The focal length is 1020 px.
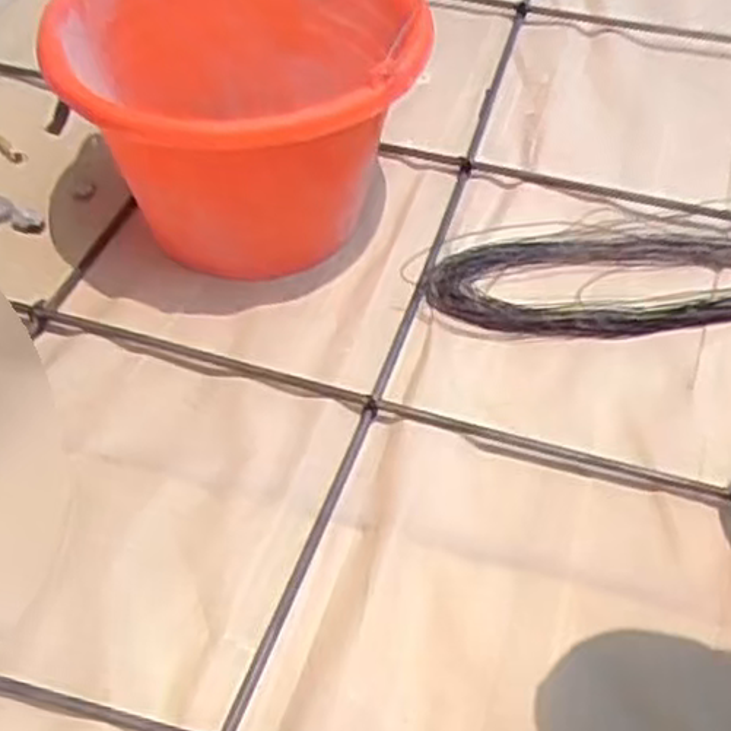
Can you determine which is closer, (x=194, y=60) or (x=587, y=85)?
(x=194, y=60)

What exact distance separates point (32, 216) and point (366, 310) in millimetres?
238

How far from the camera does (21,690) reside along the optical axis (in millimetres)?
510

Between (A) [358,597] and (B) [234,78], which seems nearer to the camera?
(A) [358,597]

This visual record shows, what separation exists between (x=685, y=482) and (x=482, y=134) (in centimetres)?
36.8

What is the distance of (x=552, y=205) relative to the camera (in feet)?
2.489

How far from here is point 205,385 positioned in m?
0.645

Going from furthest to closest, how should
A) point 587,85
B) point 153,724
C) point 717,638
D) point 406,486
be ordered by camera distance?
point 587,85, point 406,486, point 717,638, point 153,724

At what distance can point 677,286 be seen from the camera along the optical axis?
2.389 ft

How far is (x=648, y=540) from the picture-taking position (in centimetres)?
59.5

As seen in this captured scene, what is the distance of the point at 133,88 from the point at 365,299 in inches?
8.62

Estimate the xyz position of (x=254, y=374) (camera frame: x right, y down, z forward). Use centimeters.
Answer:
(-7.0, 0.6, 64.3)

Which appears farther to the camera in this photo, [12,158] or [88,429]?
[12,158]

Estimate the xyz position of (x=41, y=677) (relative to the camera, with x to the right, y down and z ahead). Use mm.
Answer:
(-163, 158, 513)

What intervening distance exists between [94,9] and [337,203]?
20.6 cm

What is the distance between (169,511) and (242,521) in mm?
42

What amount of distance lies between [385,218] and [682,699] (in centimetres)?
41.3

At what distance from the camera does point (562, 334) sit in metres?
0.693

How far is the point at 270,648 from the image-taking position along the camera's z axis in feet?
1.753

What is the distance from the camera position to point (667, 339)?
70.4 cm

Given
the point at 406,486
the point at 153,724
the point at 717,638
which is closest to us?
the point at 153,724

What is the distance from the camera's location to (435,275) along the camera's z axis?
0.701 m

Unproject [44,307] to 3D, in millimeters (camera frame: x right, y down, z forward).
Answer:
(-205, -37, 660)
